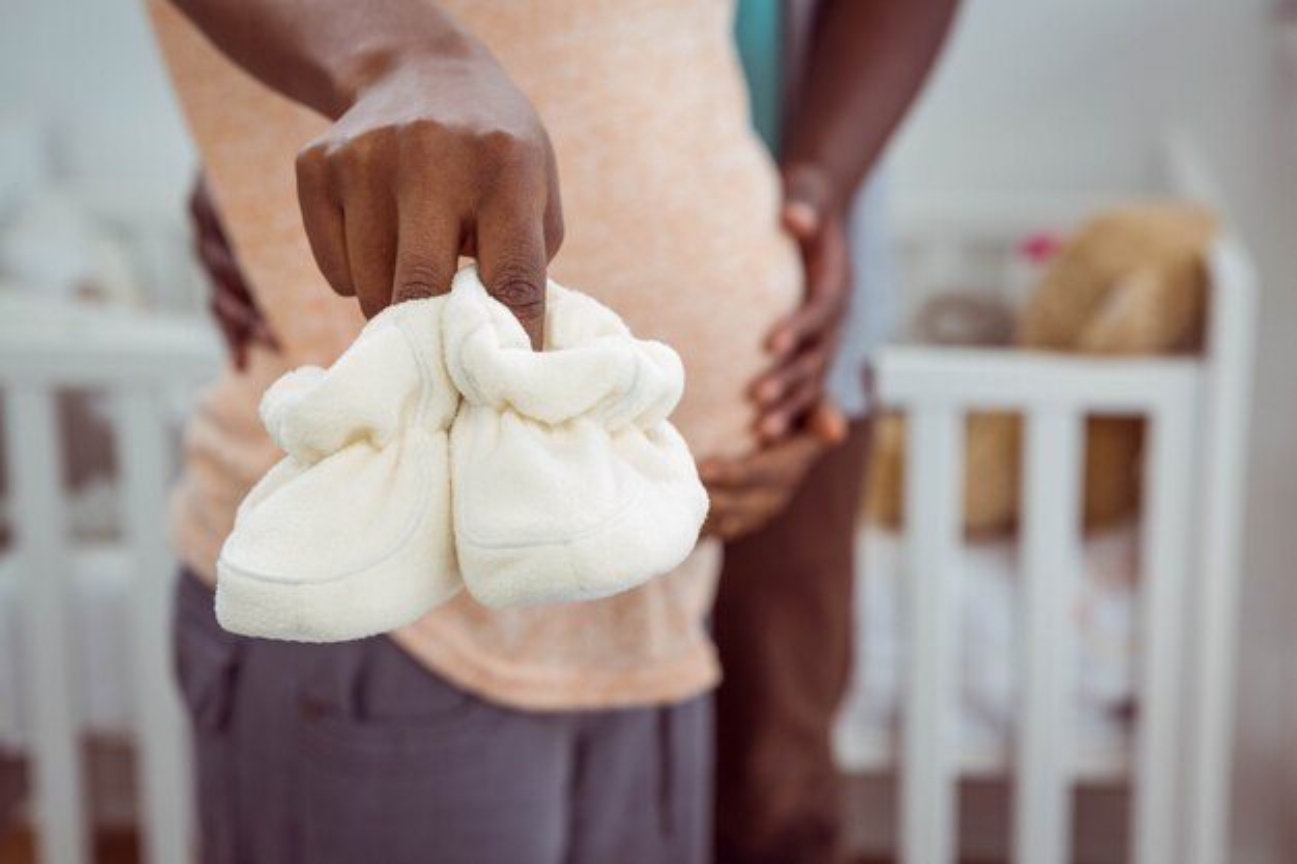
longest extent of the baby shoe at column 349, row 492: 9 cm
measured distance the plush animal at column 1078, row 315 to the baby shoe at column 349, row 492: 182 cm
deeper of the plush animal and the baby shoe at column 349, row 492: The plush animal
